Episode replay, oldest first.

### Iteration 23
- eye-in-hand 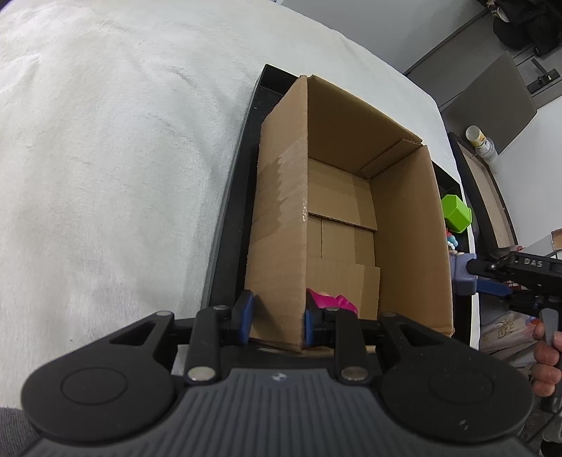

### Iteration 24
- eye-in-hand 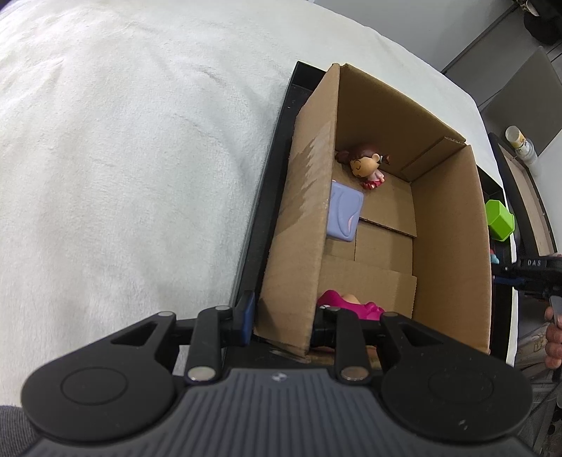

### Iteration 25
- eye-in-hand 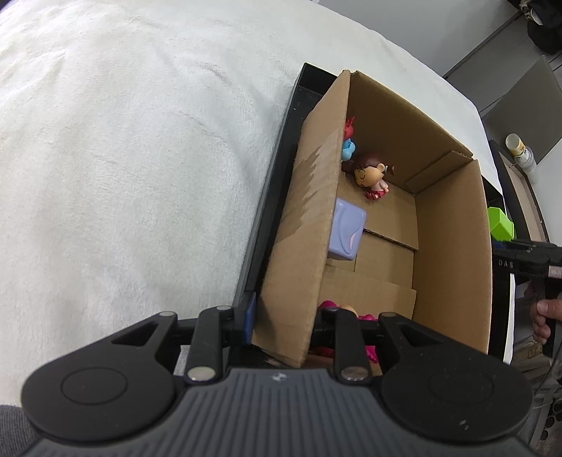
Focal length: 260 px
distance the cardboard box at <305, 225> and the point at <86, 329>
17cm
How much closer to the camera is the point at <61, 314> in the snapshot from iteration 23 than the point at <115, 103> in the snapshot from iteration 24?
6cm
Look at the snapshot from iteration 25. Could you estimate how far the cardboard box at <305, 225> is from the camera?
13cm
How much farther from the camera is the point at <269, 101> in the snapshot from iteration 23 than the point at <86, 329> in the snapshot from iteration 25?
15cm
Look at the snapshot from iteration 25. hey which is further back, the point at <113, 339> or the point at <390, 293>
the point at <390, 293>
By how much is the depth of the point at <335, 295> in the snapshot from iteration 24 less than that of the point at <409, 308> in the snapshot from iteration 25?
5cm
